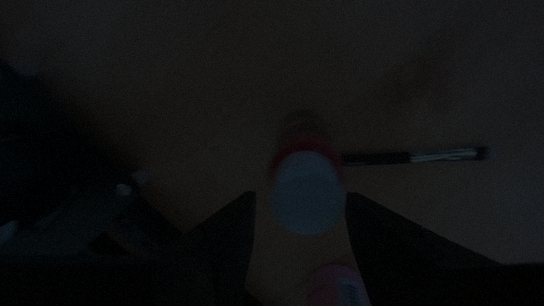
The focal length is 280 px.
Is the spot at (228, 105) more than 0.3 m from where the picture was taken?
no
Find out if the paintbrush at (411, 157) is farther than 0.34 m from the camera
no
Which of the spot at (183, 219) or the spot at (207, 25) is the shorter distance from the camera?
spot at (207, 25)
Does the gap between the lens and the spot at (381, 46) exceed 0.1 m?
yes
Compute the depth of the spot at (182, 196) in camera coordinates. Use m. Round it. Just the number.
0.22
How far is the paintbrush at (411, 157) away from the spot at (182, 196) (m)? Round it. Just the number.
0.17
